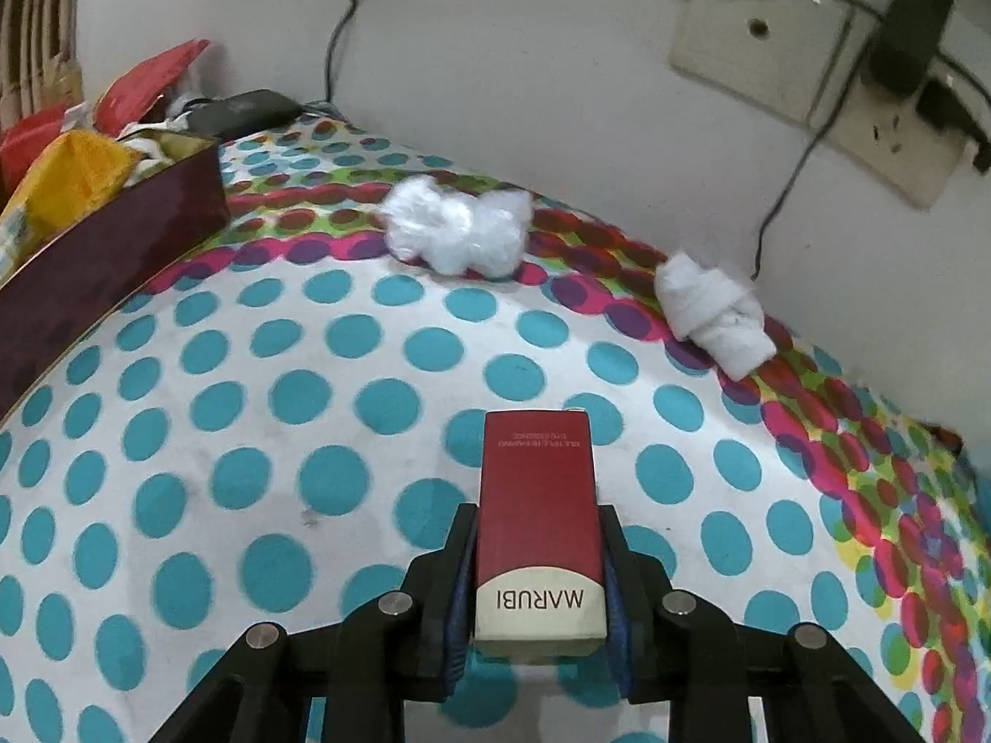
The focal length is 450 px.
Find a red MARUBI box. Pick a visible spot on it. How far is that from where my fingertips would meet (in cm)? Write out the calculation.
Where the fingertips would meet: pixel (538, 528), depth ≈ 12.9 cm
Red MARUBI box: pixel (540, 529), depth ≈ 9.9 cm
Ahead = object depth - fingertip depth = 9.9 - 12.9 = -3.0 cm
Right of the fingertips ≈ 0.0 cm
Down from the fingertips ≈ -0.8 cm
Distance = √(ahead² + right² + down²) = √((-3.0)² + 0.0² + (-0.8)²) = 3.1 cm
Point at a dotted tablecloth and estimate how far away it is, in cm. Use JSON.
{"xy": [246, 435], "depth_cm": 13.2}
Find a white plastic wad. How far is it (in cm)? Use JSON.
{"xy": [457, 232], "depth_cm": 18.5}
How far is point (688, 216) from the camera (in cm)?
24.6
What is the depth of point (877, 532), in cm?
15.7
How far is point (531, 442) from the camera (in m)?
0.11
